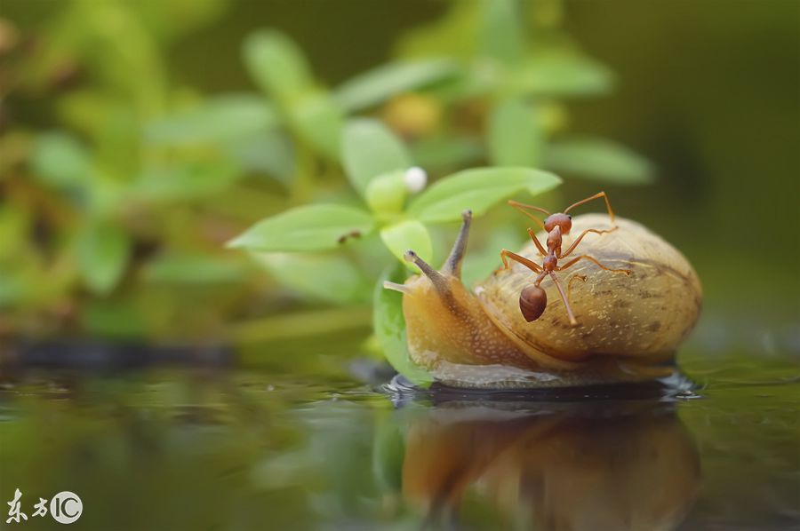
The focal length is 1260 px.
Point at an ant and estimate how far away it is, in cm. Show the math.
Location: (552, 256)
Edges: (525, 320), (600, 192)
Apparent size = √((600 − 525)² + (320 − 192)²) = 148 px
Real size ≈ 1.1 cm
Depth = focal length × real size ÷ apparent size = 1260 × 1.1 ÷ 148 = 9.4 cm
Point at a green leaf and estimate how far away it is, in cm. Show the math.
Location: (477, 192)
Edges: (408, 208), (556, 176)
Apparent size = √((556 − 408)² + (208 − 176)²) = 151 px
Real size ≈ 1.1 cm
Depth = focal length × real size ÷ apparent size = 1260 × 1.1 ÷ 151 = 9.2 cm
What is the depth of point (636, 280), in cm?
9.4
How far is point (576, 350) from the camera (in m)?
0.095
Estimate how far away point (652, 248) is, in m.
0.096
